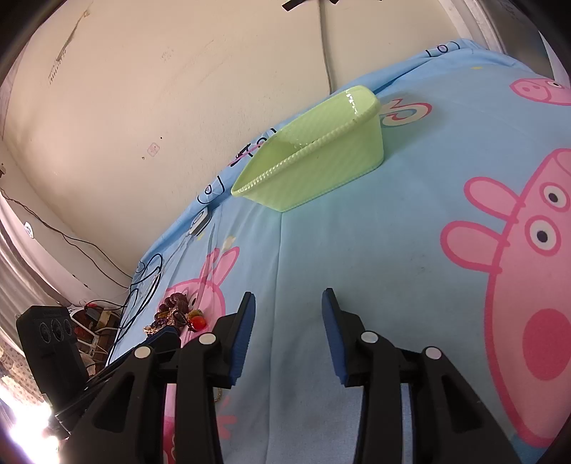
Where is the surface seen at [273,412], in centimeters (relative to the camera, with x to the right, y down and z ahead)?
(-0.8, 9.9, 10.0)

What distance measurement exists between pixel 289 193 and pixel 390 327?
0.155 meters

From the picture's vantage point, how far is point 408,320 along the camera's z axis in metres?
0.090

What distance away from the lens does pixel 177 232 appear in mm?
531

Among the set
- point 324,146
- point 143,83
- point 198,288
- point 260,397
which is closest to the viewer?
point 260,397

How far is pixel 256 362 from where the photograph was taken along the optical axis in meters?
0.134

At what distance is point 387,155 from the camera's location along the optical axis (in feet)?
0.591

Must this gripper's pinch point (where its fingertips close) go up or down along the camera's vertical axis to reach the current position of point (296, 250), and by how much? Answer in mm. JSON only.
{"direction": "up", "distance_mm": 31}

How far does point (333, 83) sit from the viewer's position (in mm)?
332

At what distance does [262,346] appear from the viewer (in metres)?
0.141

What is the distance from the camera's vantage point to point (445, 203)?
0.110 metres

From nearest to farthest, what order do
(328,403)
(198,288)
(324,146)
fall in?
(328,403) < (324,146) < (198,288)

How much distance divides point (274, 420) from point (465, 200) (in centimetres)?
17.5

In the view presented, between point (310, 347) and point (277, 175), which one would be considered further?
point (277, 175)

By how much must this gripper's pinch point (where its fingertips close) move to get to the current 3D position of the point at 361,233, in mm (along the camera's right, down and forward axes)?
(51, -44, 17)

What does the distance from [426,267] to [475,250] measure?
31mm

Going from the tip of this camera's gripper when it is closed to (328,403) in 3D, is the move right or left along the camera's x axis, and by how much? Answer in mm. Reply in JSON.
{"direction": "right", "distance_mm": 20}

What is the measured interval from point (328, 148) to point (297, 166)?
1.23 inches

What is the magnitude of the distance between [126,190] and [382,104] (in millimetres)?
641

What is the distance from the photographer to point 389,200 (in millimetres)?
146

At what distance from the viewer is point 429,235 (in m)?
0.108

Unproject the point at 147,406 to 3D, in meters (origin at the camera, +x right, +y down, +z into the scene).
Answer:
(-0.043, 0.050, 0.043)

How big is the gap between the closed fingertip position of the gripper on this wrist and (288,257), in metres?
0.060

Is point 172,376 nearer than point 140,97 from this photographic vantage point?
Yes

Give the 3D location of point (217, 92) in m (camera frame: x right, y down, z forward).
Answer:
(-0.139, -0.301, 0.345)

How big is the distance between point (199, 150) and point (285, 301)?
0.420 metres
